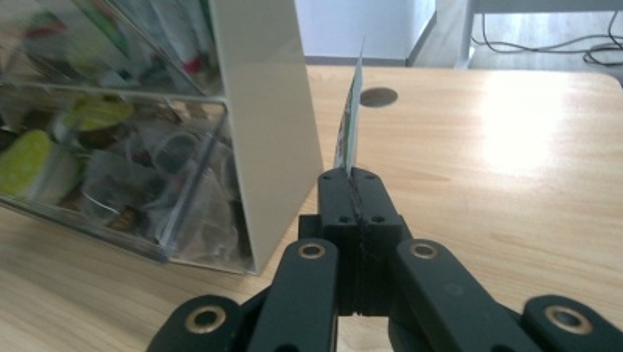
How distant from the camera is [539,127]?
32.0 cm

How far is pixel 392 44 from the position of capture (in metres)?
1.73

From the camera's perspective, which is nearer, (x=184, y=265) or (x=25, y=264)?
(x=184, y=265)

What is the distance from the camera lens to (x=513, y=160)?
0.963 feet

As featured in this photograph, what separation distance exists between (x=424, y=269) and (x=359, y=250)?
0.02m

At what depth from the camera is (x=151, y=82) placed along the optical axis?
208 millimetres

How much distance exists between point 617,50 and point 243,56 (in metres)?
2.18

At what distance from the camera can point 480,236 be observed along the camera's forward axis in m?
0.24

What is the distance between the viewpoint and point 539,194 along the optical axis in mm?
261

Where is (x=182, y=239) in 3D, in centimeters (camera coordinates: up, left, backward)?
(-3.5, 7.1, -18.8)

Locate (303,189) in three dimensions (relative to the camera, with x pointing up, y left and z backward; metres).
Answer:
(-0.012, 0.007, -0.297)

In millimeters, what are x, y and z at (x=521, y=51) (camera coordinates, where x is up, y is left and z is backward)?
(668, -1127, -1779)

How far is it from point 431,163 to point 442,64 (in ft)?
5.57

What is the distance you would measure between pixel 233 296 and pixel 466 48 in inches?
70.90

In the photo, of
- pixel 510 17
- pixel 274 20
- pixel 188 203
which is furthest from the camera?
pixel 510 17

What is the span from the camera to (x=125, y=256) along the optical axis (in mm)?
287

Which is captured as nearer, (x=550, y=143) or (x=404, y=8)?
(x=550, y=143)

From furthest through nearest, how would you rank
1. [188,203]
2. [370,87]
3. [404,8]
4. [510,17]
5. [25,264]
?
[510,17] → [404,8] → [370,87] → [25,264] → [188,203]

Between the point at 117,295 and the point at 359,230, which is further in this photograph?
the point at 117,295

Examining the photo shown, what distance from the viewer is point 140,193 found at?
9.21 inches

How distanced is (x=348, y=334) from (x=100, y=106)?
259mm

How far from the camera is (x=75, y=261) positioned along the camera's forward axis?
29.2 cm

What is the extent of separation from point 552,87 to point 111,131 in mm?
440
